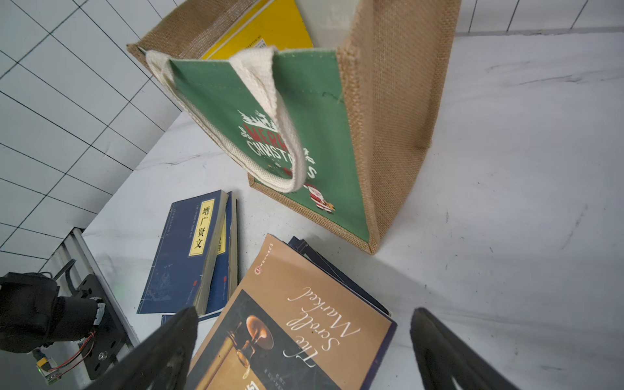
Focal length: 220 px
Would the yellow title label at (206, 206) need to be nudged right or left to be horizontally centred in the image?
Right.

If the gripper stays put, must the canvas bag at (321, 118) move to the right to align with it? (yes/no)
No.

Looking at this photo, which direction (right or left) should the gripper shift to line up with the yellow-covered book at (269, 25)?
Left.

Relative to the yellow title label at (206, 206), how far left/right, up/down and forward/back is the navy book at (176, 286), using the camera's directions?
Left by 2.2 centimeters; down by 11.0 centimeters; back by 5.5 centimeters.

